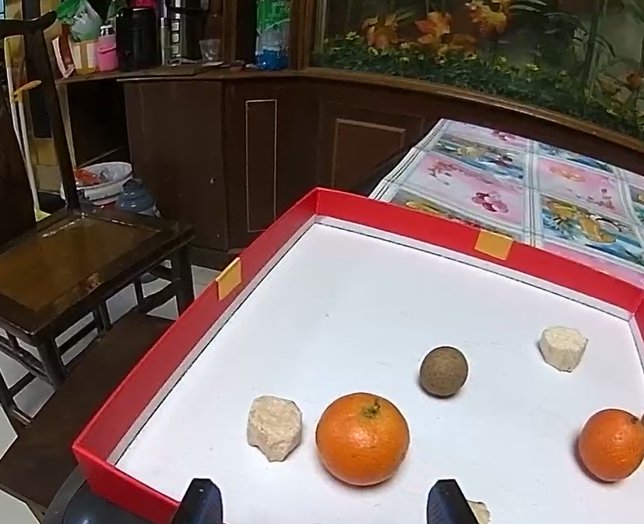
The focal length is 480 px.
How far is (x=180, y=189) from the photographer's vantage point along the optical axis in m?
1.524

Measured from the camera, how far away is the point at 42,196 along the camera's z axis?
5.997ft

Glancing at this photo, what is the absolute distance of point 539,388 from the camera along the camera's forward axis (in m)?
0.215

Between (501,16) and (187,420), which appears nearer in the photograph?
(187,420)

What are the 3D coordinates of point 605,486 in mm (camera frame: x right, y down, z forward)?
(124, 90, 164)

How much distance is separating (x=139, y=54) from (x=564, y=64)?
1.269 metres

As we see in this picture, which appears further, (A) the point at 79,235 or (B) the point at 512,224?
(A) the point at 79,235

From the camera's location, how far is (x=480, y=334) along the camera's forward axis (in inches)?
9.73

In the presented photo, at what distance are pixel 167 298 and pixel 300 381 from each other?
76.8 cm

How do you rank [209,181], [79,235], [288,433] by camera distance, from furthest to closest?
1. [209,181]
2. [79,235]
3. [288,433]

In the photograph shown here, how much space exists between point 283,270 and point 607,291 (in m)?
0.216

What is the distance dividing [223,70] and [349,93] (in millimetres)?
380

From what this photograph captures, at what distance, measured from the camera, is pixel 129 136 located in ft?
4.943

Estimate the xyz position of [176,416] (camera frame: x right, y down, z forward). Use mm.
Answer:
(-59, 60, 179)

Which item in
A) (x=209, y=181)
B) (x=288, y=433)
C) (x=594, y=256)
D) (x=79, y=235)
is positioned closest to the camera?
(x=288, y=433)

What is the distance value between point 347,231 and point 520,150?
424 mm

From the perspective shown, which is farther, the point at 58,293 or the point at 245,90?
the point at 245,90

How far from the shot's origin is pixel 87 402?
52.4cm

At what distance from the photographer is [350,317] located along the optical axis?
0.248 m

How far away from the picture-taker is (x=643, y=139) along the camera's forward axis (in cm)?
113.9

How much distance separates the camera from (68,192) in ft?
3.231

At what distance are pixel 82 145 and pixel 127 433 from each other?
1891mm

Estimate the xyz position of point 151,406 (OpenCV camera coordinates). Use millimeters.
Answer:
(-68, 55, 177)
